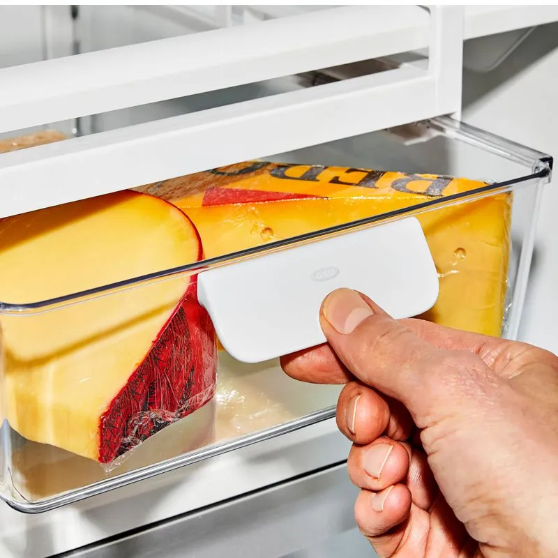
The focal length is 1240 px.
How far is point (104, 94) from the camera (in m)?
0.528
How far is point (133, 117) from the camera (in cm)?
70.3
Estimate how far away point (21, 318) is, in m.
0.497
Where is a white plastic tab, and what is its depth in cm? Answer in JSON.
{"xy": [306, 278], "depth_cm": 53.7}
